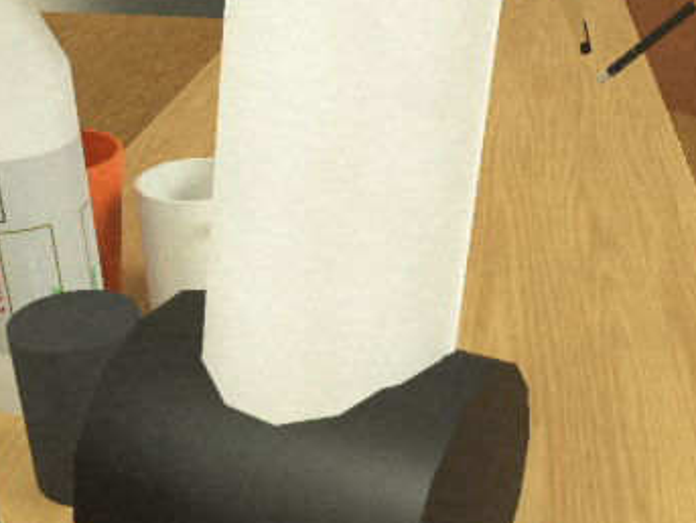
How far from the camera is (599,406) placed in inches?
23.03

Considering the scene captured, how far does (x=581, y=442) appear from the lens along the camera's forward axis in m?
0.555

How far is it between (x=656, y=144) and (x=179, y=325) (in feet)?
2.382

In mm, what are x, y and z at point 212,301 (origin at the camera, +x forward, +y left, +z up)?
(324, 42, -12)

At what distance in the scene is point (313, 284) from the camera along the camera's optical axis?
0.299 meters

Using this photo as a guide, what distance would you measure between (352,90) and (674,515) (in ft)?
1.044

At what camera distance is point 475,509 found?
331 millimetres

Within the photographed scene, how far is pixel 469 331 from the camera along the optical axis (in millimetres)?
665

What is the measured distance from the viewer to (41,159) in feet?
1.749

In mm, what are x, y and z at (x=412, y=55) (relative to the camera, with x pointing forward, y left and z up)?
(285, -18, 56)

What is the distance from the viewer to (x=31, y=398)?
496mm

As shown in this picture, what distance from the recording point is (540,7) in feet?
4.854

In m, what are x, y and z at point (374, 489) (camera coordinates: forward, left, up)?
(0.292, -0.008, -0.065)

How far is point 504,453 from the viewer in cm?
34.8
